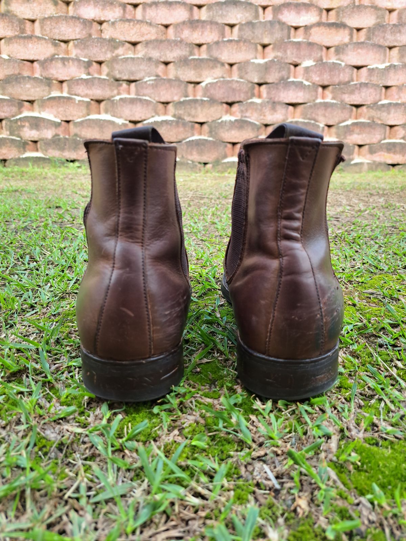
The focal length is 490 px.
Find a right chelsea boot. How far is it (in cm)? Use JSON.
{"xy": [284, 264], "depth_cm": 35.7}
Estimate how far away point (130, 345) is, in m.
0.346
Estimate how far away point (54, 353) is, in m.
0.431
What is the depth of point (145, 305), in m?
0.349
